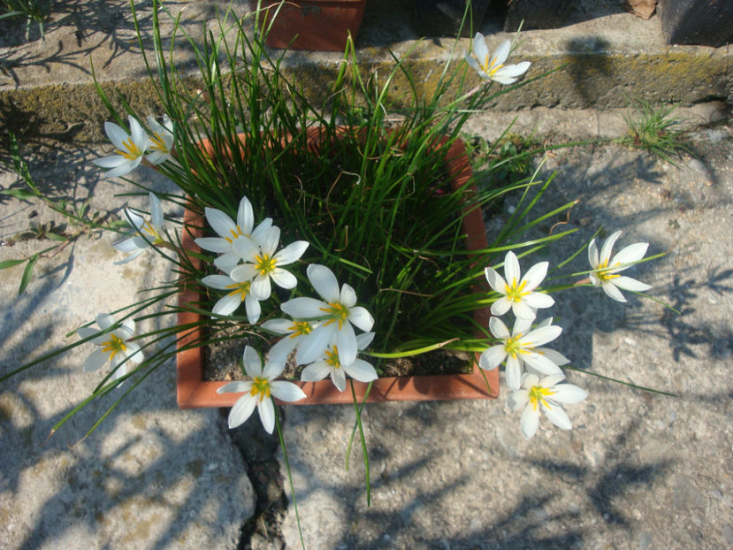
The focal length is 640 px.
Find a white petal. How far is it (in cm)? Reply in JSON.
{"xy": [304, 308], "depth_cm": 35.0}
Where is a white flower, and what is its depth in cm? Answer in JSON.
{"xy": [331, 317], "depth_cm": 35.6}
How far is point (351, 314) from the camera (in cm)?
35.2
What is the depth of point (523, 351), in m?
0.379
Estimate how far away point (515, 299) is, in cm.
38.4
